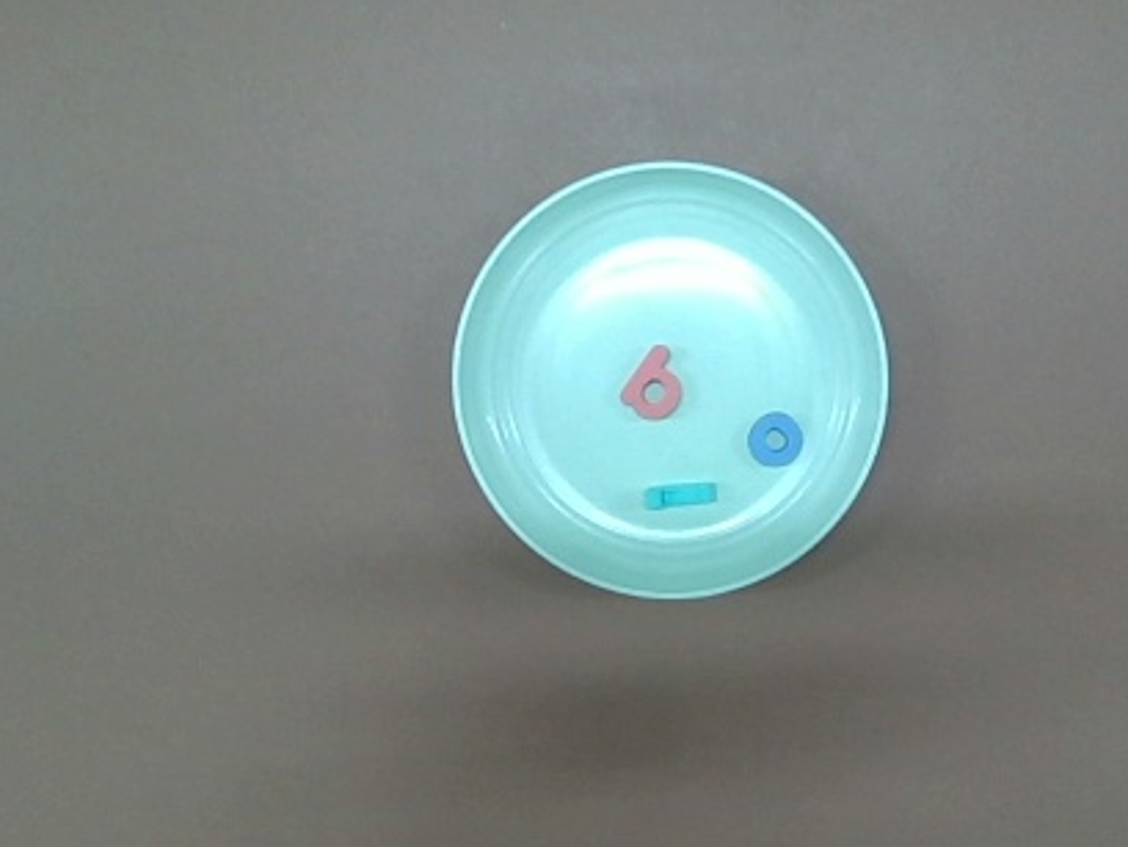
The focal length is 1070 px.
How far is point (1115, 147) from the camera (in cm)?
49.1
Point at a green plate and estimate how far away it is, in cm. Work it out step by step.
Position in the image: (575, 335)
Opposite edges: (453, 380), (889, 380)
Apparent span = 889 - 453 = 436 px
Real span ≈ 19.7 cm
Distance from the camera = focal length · real span / apparent span = 1070 · 19.7 / 436 = 48.3 cm
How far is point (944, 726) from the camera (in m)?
0.537
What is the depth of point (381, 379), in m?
0.508
